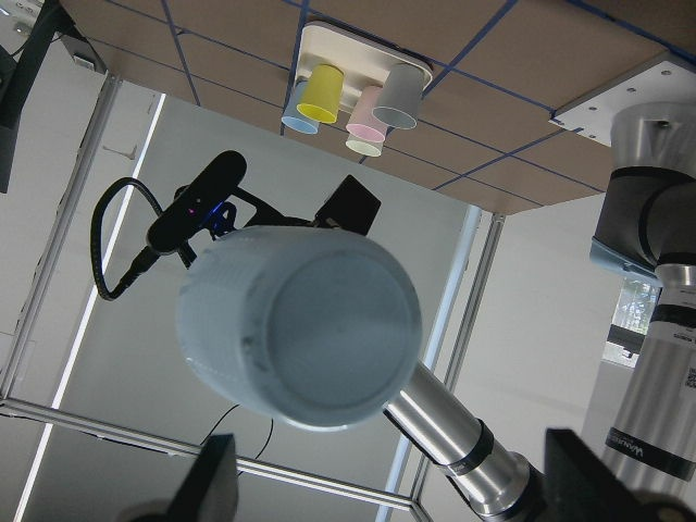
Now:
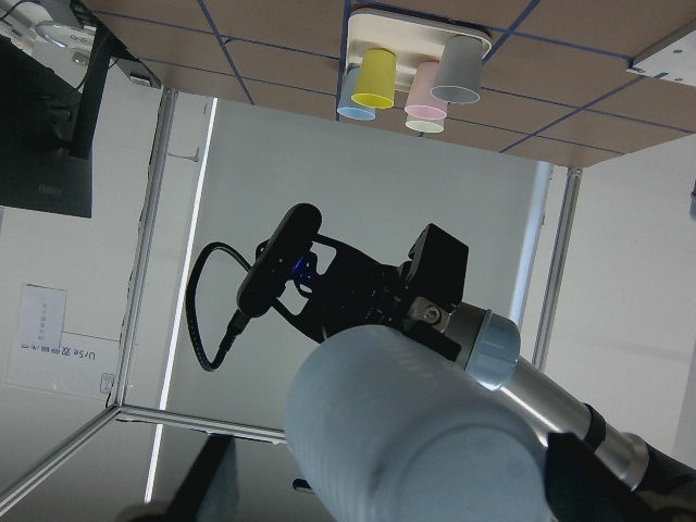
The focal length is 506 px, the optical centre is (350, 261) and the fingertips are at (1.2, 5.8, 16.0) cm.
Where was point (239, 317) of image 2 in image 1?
[147, 252]
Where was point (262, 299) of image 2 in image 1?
[173, 237]
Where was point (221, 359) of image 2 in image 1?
[121, 291]
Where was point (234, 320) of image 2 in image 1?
[140, 256]
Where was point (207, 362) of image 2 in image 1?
[106, 291]
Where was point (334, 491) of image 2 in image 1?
[211, 345]
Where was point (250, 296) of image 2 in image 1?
[161, 231]
